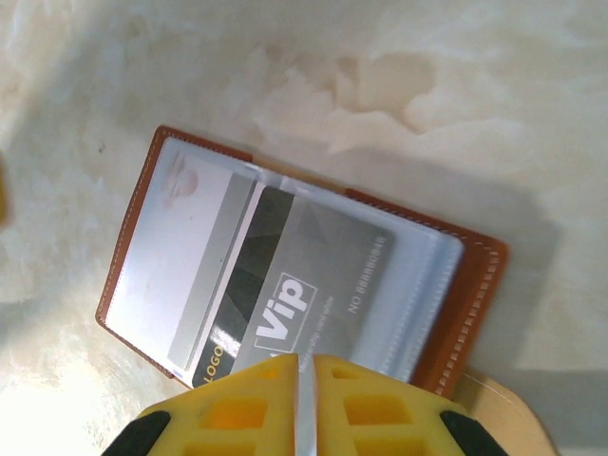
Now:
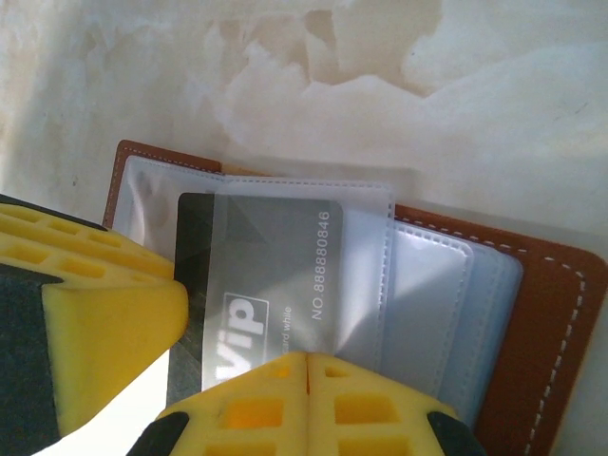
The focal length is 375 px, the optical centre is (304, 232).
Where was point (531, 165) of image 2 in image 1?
[479, 190]
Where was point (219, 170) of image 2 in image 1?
[250, 161]
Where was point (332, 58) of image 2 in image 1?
[355, 93]
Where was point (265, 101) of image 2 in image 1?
[298, 114]
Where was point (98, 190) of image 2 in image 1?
[127, 160]
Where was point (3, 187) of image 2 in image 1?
[9, 143]
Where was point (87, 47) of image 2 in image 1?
[129, 34]
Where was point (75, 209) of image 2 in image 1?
[99, 173]
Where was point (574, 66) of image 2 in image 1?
[510, 133]
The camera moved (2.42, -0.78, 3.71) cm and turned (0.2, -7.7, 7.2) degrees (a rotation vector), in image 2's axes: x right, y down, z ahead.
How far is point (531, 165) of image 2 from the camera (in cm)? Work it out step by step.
Match in image 1: (479, 190)
Lens distortion: small
With the camera's turn undone = (479, 190) rotated by (-0.2, 7.7, -7.2) degrees = (537, 162)
Shift in x = 537 - 531 = 6 px, too small to triangulate
Estimated depth ≈ 7.6 cm
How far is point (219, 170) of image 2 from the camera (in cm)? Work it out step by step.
Match in image 1: (250, 161)
Lens distortion: small
With the camera's turn undone = (250, 161) rotated by (-0.2, 7.7, -7.2) degrees = (292, 167)
Shift in x = 292 - 219 = 73 px
Pixels from centre = 292 - 304 = -12 px
Depth = (focal length × move right - pixels from centre × move ahead) / shift = (375 × 2.42 - (-12) × 3.71) / 73 = (907.5 - (-44.52)) / 73 = 952.02 / 73 = 13.0 cm
